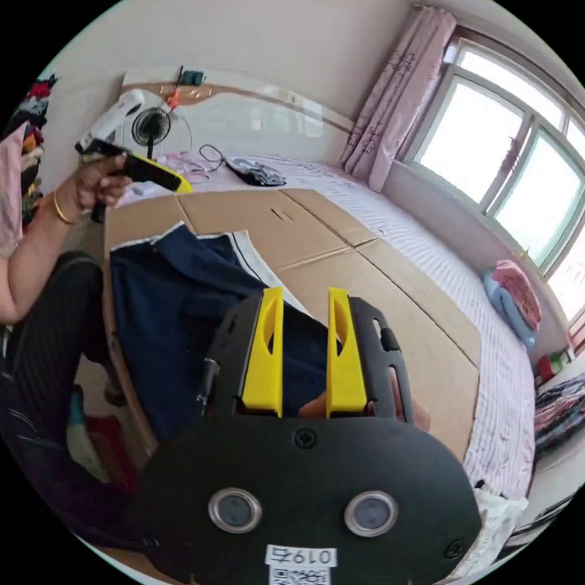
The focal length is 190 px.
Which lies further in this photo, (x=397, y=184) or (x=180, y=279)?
(x=397, y=184)

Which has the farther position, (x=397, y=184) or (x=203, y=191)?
(x=397, y=184)

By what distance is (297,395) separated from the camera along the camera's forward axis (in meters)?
0.360

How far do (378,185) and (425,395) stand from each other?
261.1cm

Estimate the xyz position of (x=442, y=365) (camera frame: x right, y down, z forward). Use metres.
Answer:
(0.555, 0.275, 0.556)

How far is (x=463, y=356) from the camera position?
620 millimetres

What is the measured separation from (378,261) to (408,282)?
0.630 ft

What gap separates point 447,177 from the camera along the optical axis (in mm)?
1877

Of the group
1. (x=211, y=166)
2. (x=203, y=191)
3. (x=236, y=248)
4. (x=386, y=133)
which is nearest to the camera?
(x=236, y=248)

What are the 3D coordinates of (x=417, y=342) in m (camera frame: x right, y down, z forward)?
(0.454, 0.184, 0.597)

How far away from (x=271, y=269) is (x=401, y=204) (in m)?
2.495

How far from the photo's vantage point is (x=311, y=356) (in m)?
0.429

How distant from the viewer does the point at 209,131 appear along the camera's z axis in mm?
1164

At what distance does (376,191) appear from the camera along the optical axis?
7.433 ft

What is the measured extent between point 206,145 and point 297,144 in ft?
3.525

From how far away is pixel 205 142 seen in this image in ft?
3.979

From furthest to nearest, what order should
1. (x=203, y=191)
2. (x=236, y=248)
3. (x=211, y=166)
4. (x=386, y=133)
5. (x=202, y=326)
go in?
(x=386, y=133) → (x=211, y=166) → (x=203, y=191) → (x=236, y=248) → (x=202, y=326)

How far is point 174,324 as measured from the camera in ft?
1.264

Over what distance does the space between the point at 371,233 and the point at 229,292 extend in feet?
3.264

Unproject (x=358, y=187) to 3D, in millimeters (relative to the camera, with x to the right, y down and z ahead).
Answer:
(788, -1265, 2039)

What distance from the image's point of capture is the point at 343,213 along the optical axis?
120.5cm

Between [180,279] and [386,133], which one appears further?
[386,133]

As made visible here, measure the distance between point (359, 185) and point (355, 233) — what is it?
161.3cm
